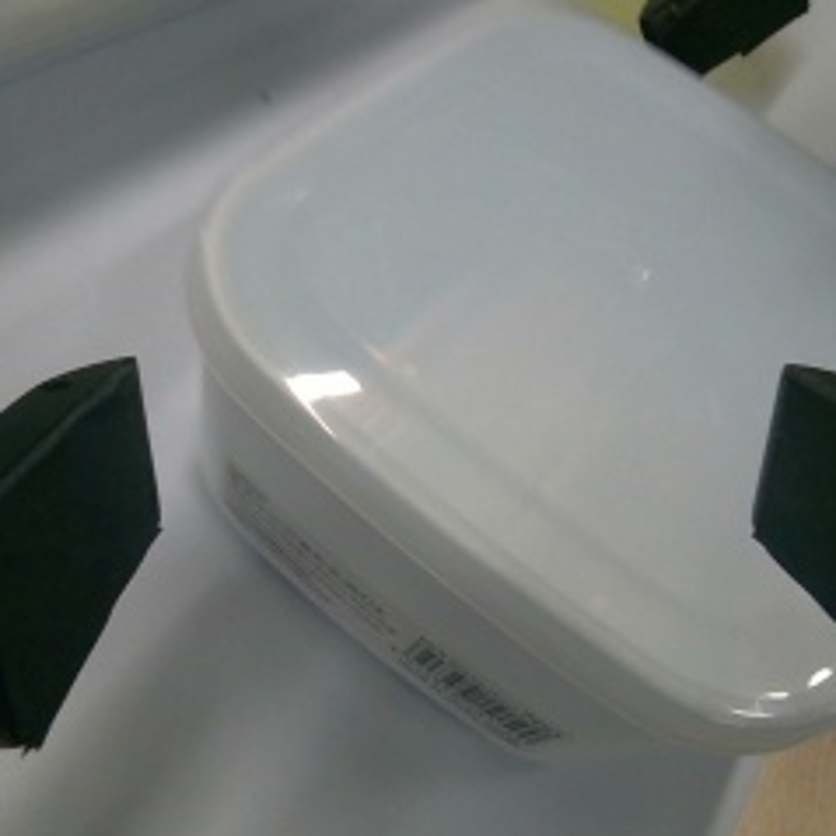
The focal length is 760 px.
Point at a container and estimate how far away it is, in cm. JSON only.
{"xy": [540, 369], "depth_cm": 11.2}
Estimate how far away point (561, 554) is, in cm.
9.7
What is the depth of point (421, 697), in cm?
14.6
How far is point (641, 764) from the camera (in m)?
0.151
